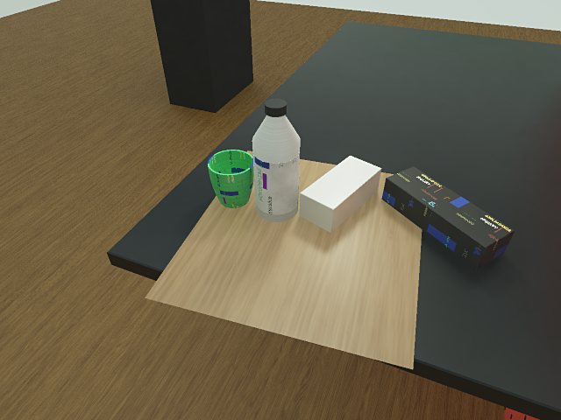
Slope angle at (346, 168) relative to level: 0°
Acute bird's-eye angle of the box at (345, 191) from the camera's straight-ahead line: 41°
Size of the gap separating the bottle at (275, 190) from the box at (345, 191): 0.7 cm
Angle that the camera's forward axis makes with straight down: 50°
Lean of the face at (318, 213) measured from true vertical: 0°
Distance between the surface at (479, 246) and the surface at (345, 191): 19.7 cm
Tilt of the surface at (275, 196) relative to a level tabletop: 90°
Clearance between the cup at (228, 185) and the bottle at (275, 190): 0.5 cm
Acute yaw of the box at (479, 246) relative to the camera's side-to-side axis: 58°
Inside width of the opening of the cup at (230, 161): 6.7 cm
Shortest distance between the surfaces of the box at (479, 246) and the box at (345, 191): 1.7 cm
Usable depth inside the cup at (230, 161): 6.8 cm
